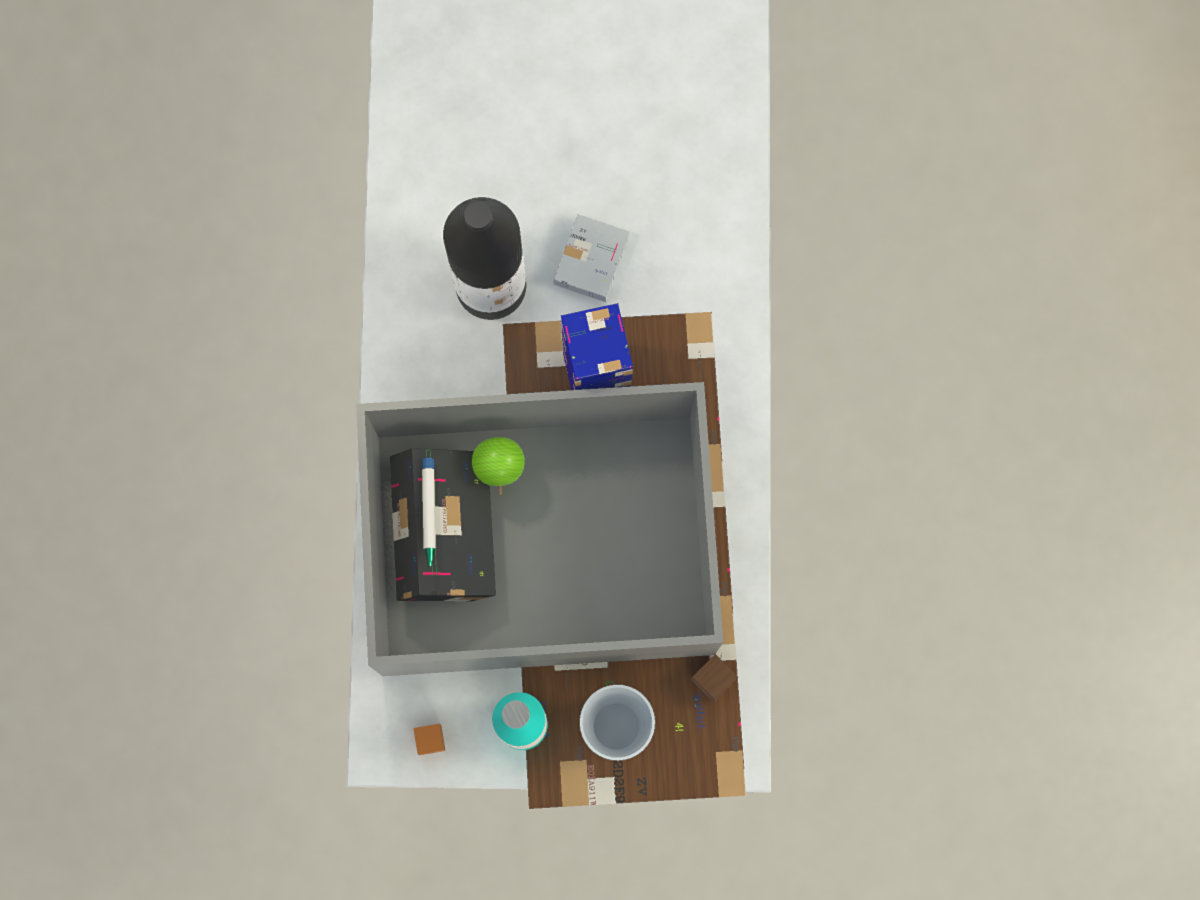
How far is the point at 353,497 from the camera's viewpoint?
3.486 meters

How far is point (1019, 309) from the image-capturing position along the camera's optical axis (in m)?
3.544

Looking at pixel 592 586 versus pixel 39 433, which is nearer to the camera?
pixel 592 586

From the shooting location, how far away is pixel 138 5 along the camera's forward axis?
3.629 m

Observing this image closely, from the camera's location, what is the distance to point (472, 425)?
2.617 m

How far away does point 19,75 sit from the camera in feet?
11.835

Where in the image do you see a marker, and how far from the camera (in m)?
[428, 509], 2.523 m

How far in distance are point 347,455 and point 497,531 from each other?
2.992 feet

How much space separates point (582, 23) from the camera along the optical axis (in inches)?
108.37

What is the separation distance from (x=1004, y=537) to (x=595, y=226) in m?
1.112

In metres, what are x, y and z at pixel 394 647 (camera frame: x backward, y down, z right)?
(-2.610, 0.237, -0.247)

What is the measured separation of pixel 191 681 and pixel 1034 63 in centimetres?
171.1

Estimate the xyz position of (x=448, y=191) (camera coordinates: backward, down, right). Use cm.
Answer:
(-271.4, -32.3, -18.9)

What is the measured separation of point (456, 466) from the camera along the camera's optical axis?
2.577 meters

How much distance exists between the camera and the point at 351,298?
354.3 centimetres

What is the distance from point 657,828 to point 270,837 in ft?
1.983

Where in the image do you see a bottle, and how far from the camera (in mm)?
(485, 257), 2438 mm

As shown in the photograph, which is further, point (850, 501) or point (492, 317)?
point (850, 501)

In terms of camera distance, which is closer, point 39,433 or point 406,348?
point 406,348
